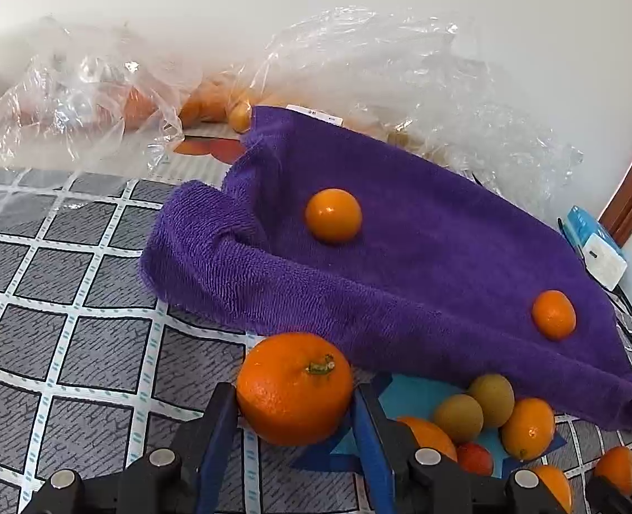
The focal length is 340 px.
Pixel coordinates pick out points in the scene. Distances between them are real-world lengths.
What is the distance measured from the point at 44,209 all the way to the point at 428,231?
0.27 m

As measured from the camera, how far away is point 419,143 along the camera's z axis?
342 millimetres

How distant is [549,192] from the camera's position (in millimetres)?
398

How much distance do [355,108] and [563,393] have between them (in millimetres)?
317

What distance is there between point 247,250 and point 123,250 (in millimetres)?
77

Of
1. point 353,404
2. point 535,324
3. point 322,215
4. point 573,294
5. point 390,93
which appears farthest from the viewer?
point 390,93

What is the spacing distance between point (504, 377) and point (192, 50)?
0.43 meters

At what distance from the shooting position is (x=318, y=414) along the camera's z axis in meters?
0.10

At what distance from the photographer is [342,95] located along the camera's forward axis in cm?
34.0

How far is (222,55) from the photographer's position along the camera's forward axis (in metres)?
0.34

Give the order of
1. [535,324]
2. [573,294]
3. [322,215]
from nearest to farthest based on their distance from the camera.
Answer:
[322,215] < [535,324] < [573,294]

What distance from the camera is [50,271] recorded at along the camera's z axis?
13.3cm

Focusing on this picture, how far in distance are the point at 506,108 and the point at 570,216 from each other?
0.28 meters

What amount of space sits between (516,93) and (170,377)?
52.5 cm

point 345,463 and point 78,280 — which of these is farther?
point 78,280

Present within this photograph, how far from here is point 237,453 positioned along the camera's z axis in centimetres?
10.6

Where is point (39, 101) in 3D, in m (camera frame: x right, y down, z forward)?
(-0.205, -0.131, 0.178)

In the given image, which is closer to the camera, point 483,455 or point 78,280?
point 483,455

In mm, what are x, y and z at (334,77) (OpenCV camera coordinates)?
(23, -196, 335)

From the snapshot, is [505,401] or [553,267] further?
[553,267]

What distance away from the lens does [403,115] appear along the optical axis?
1.195ft

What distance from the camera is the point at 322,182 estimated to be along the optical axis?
0.27m

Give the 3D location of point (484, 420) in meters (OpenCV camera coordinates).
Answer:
(0.084, 0.075, 0.137)
